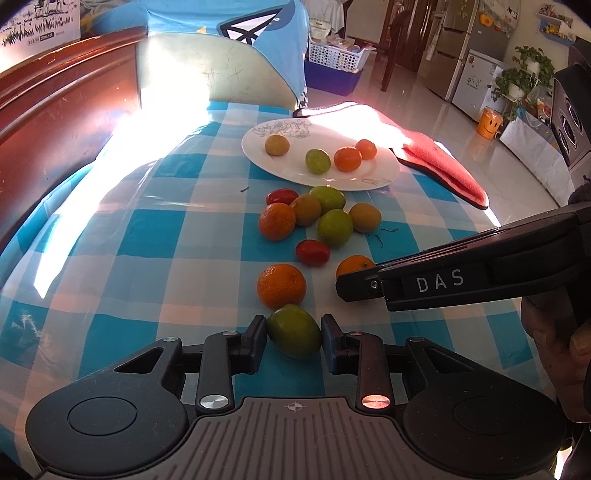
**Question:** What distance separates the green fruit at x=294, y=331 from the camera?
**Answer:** approximately 141 mm

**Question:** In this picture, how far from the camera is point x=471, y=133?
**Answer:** approximately 1824 mm

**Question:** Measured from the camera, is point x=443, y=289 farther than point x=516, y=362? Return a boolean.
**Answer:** false

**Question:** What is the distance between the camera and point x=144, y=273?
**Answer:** approximately 200 mm

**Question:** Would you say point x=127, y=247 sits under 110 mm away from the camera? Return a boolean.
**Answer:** false

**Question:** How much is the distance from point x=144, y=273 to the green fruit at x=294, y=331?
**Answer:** approximately 138 mm

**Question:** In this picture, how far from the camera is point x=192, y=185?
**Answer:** approximately 278 mm

